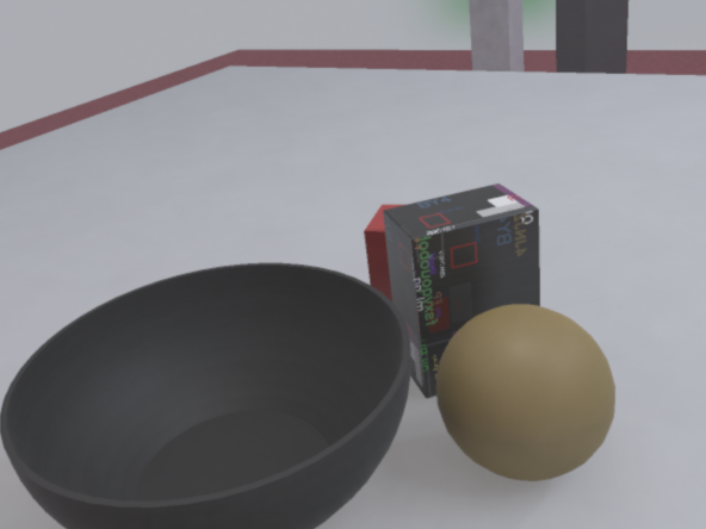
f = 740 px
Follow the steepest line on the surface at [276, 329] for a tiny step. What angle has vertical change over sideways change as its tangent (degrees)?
62
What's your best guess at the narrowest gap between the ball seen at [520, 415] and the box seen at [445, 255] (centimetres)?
1.8
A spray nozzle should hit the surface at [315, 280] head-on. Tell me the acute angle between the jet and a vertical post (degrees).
87
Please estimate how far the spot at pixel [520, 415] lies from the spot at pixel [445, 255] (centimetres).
8.3
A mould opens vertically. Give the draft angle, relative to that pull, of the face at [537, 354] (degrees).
56
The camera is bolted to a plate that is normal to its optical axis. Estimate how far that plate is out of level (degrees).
63
